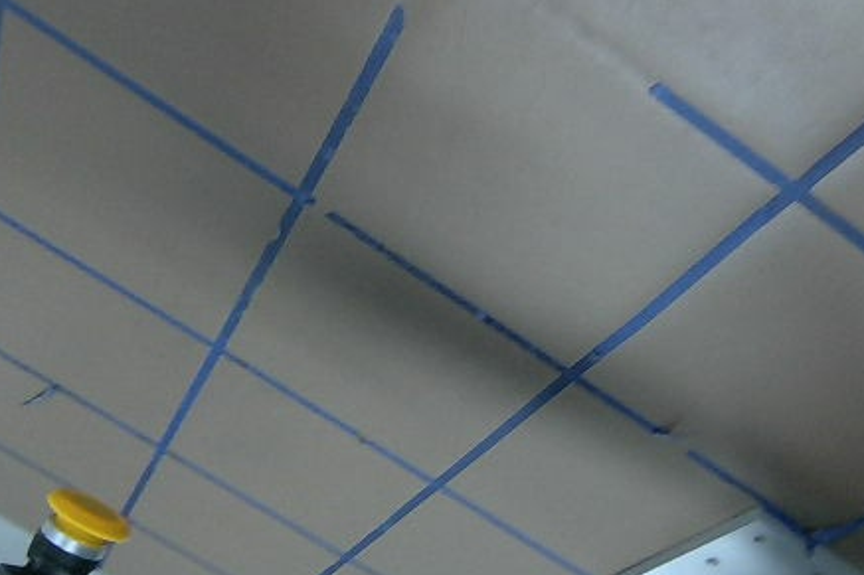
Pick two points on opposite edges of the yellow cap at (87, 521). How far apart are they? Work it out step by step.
Real size ≈ 4.9 cm
Edge pixels: (47, 497), (120, 540)
Apparent size = sqrt((120 - 47)^2 + (540 - 497)^2) = 85 px
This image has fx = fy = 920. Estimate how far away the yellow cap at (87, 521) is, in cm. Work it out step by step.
Depth = focal length * real size / apparent size = 920 * 4.9 / 85 = 53.0 cm
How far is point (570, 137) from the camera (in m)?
0.551
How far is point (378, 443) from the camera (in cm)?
86.0
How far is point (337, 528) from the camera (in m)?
1.007
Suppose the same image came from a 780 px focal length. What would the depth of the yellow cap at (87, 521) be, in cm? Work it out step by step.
Depth = focal length * real size / apparent size = 780 * 4.9 / 85 = 45.0 cm
